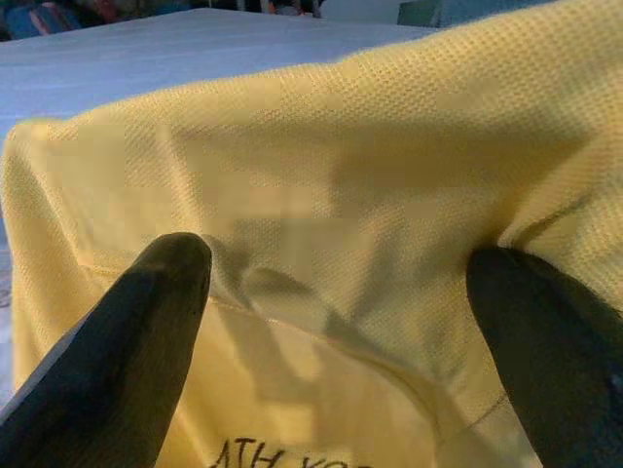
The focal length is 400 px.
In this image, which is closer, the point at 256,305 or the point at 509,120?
the point at 509,120

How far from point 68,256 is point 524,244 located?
5.10 inches

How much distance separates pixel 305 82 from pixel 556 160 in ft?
0.158

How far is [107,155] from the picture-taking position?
0.331 feet

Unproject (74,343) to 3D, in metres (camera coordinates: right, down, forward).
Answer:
(-0.037, 0.017, 0.061)

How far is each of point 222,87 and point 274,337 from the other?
0.263ft

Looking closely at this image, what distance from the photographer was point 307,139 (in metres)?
0.078

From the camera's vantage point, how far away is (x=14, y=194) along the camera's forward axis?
11.9 cm

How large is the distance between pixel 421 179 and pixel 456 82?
0.023m

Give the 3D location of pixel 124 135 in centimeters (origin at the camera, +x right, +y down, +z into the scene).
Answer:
(-4.6, -2.3, 9.6)

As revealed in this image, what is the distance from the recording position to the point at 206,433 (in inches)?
5.65

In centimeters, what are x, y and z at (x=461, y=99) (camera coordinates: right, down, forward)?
(2.4, -2.2, 6.6)

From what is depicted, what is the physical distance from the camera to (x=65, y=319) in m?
0.129

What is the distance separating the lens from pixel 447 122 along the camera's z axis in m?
0.068

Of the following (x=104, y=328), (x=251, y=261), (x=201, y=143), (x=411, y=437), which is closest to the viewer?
(x=104, y=328)

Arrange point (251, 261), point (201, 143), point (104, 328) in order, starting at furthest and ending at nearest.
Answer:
1. point (251, 261)
2. point (201, 143)
3. point (104, 328)

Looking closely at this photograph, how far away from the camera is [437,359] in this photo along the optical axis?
0.363 ft

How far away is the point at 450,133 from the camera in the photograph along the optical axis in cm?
7.0

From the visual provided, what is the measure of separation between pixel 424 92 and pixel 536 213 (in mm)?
38

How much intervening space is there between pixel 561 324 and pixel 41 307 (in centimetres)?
14.2

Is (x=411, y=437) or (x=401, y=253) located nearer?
(x=401, y=253)

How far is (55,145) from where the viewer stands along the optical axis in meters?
0.106

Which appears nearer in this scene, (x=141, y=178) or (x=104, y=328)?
(x=104, y=328)
